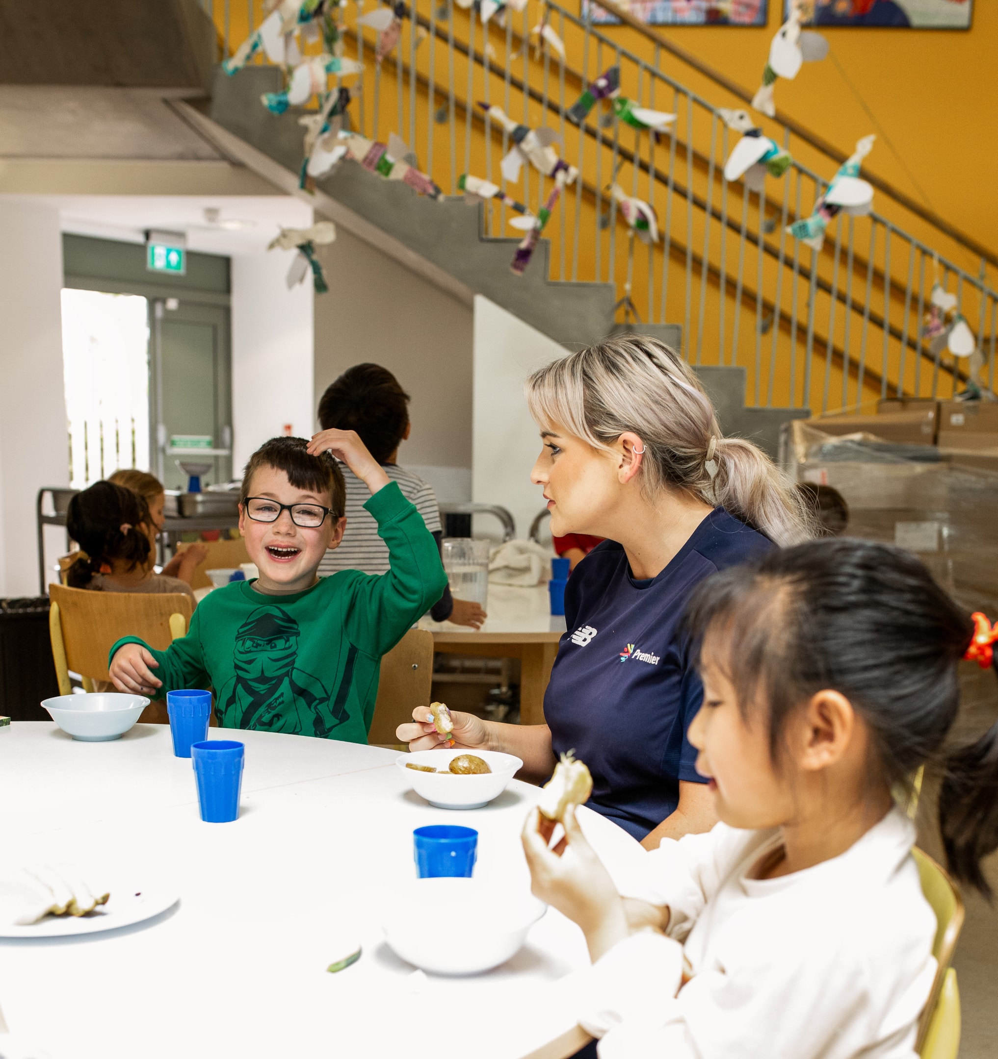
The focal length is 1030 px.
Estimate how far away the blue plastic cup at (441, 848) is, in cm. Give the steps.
Opposite edges: (414, 851), (476, 851)
True span ≈ 5.9 cm
Apparent span = 476 − 414 = 62 px
Depth = focal length × true span / apparent span = 1030 × 5.9 / 62 = 98.0 cm
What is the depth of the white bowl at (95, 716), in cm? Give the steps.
Opposite edges: (41, 705), (147, 705)
True span ≈ 15.9 cm
Apparent span = 147 − 41 = 106 px
Depth = focal length × true span / apparent span = 1030 × 15.9 / 106 = 154.5 cm
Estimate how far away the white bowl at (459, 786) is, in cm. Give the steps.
Opposite edges: (395, 763), (523, 763)
True span ≈ 15.3 cm
Apparent span = 523 − 395 = 128 px
Depth = focal length × true span / apparent span = 1030 × 15.3 / 128 = 123.1 cm
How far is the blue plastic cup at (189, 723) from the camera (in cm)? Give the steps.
Opposite edges: (189, 689), (189, 758)
True span ≈ 9.6 cm
Apparent span = 758 − 689 = 69 px
Depth = focal length × true span / apparent span = 1030 × 9.6 / 69 = 143.3 cm
